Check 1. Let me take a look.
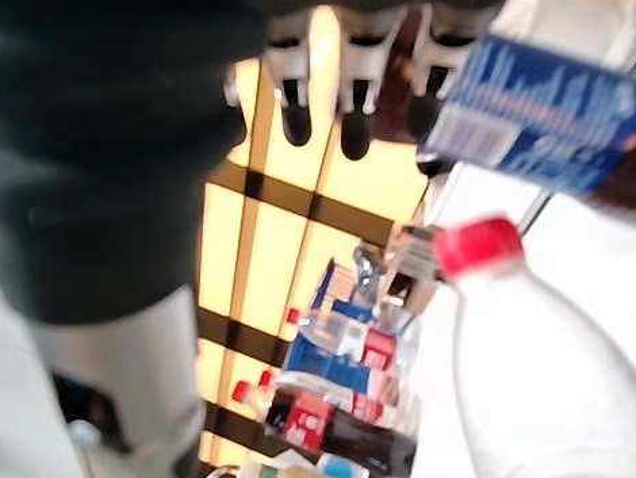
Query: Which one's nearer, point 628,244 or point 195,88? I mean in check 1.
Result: Point 195,88, it seems.
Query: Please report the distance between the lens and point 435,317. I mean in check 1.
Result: 64.4 cm.
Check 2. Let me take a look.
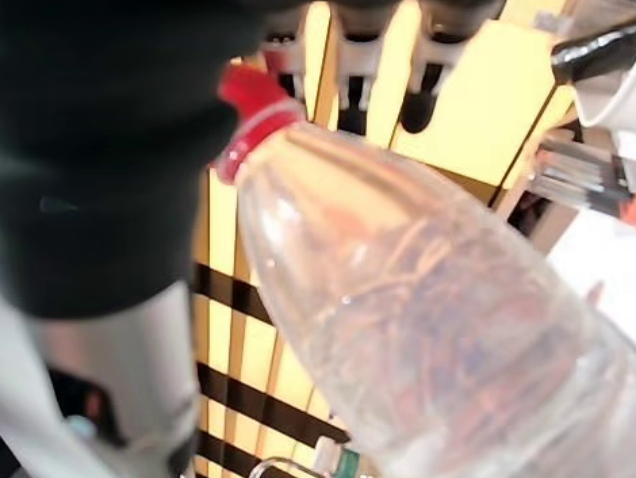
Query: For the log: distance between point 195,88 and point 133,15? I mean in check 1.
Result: ~1.1 cm
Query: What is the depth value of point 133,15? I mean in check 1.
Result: That's 4.7 cm.
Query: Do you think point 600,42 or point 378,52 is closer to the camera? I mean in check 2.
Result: Should be point 378,52.
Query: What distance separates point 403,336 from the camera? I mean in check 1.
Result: Somewhere near 77.4 cm.
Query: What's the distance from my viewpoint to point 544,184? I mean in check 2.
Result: I'd say 44.0 cm.
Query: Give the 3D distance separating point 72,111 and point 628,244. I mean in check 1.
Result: Around 31.3 cm, point to point.
